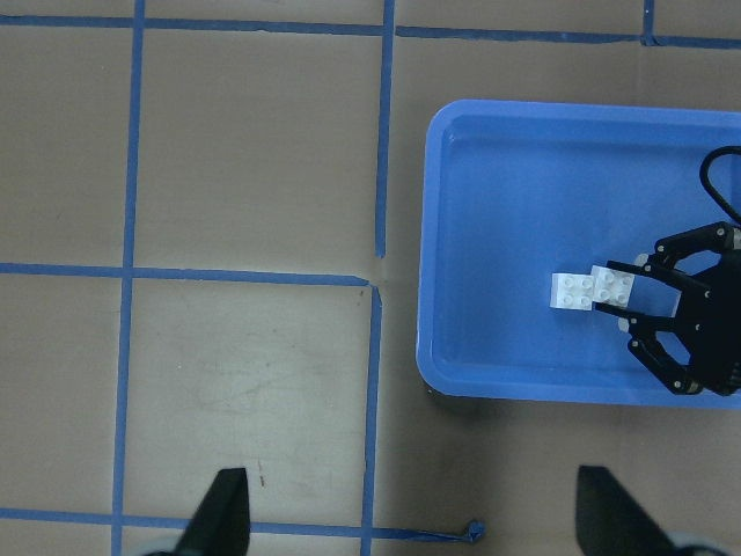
Compute the distance from the fingertips to the blue tray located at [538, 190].
A) 2228mm
B) 405mm
C) 1262mm
D) 715mm
-> B
